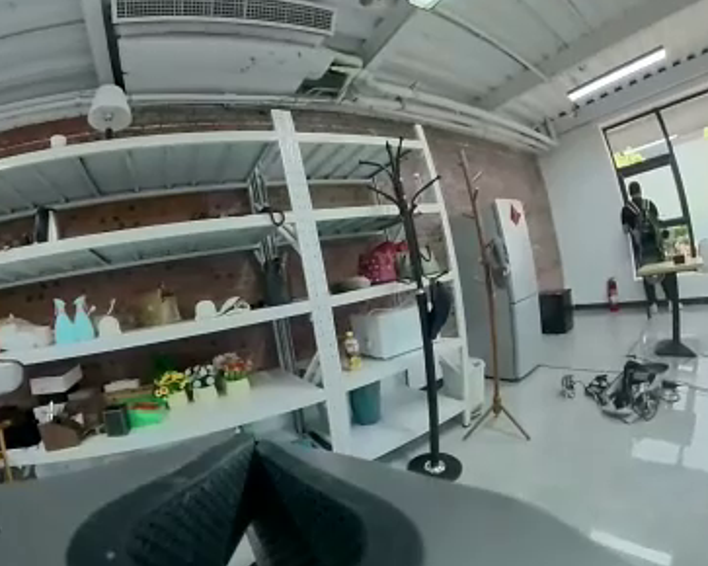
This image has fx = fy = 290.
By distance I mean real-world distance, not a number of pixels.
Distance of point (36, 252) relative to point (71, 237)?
~2.3 ft

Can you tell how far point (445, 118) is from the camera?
~9.4 ft

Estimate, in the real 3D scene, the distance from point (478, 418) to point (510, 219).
~5.3 ft

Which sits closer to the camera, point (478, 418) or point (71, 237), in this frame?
point (71, 237)

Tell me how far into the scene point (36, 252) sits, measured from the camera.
~2.3 ft

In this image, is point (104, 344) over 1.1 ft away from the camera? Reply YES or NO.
YES

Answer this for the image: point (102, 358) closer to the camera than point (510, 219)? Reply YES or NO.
YES

